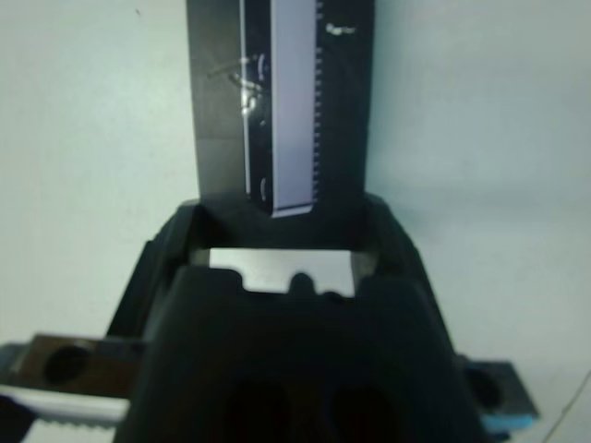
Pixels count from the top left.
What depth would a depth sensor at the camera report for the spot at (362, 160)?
About 95 mm.

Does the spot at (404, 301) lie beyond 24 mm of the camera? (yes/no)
Yes.

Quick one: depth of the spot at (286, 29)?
About 86 mm.

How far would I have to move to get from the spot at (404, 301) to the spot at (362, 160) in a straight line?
About 56 mm.

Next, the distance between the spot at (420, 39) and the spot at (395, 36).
About 10 mm.

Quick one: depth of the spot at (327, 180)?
About 97 mm.

